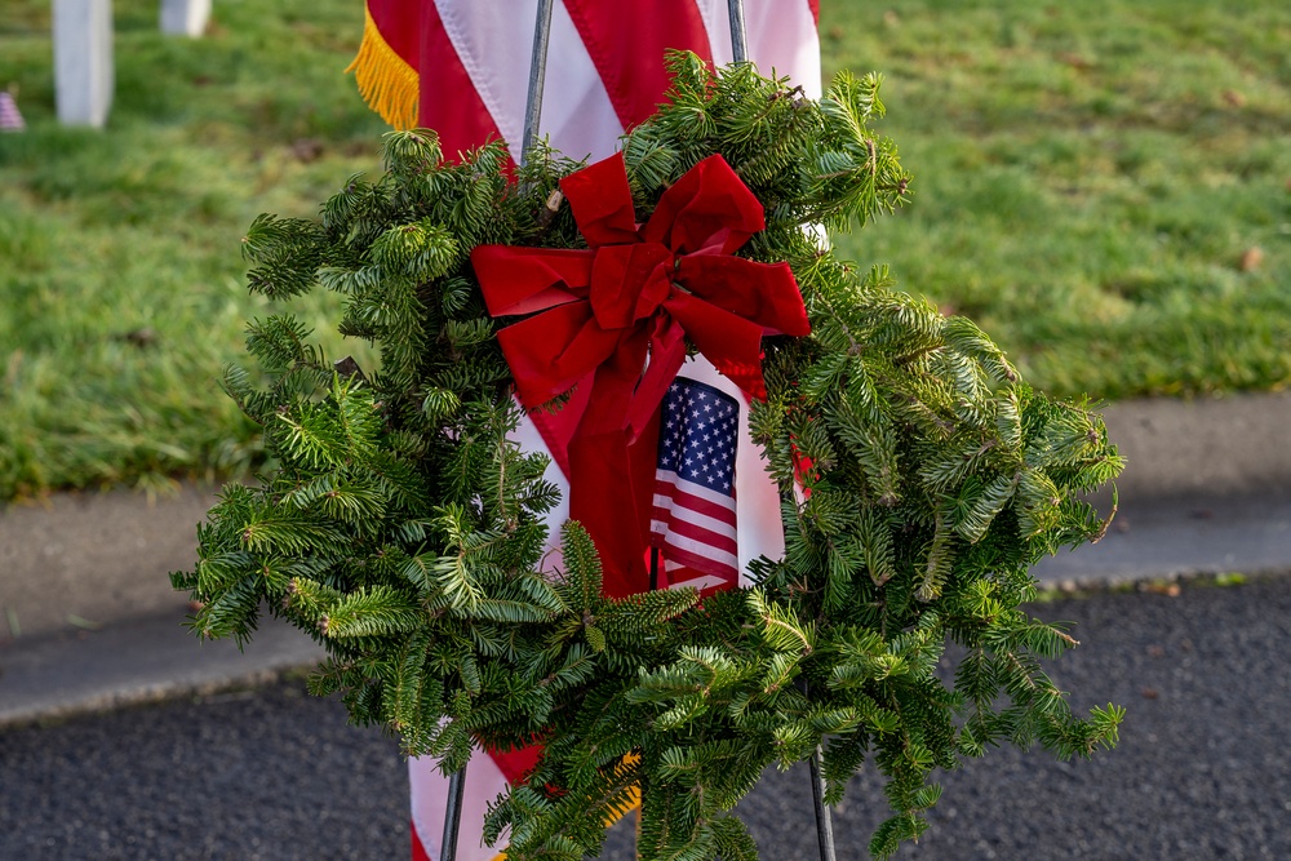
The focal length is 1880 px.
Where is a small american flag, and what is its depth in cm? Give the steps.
Pixel: (697, 488)
Opposite edges: (692, 380), (700, 589)
Apparent size = √((700 - 692)² + (589 - 380)²) = 209 px
Real size ≈ 15.1 cm
Depth = focal length · real size / apparent size = 1880 · 15.1 / 209 = 135.8 cm
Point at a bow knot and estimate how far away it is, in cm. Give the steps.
Pixel: (634, 332)
Opposite edges: (607, 591), (700, 162)
Apparent size = √((700 - 607)² + (591 - 162)²) = 439 px
Real size ≈ 28.9 cm
Depth = focal length · real size / apparent size = 1880 · 28.9 / 439 = 123.8 cm
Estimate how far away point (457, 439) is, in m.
1.27
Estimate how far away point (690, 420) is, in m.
1.37
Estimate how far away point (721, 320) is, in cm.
122.5
